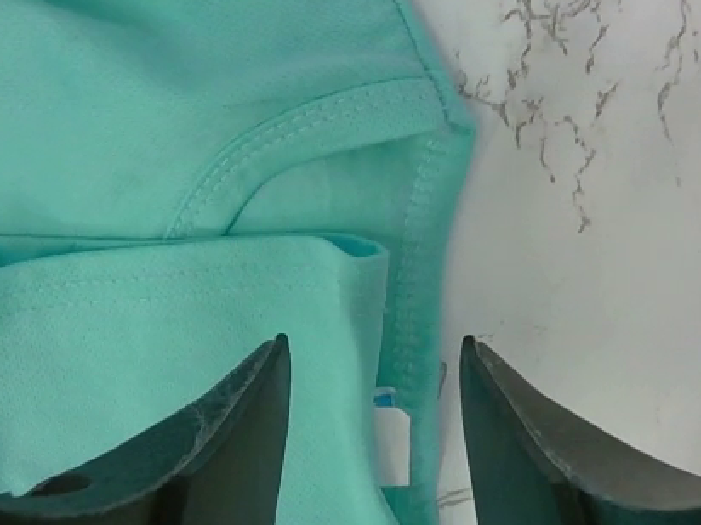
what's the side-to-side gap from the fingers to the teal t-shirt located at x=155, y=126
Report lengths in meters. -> Close to 0.059 m to the left.
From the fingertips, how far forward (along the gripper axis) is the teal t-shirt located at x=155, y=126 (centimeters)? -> Roughly 6.6 cm.
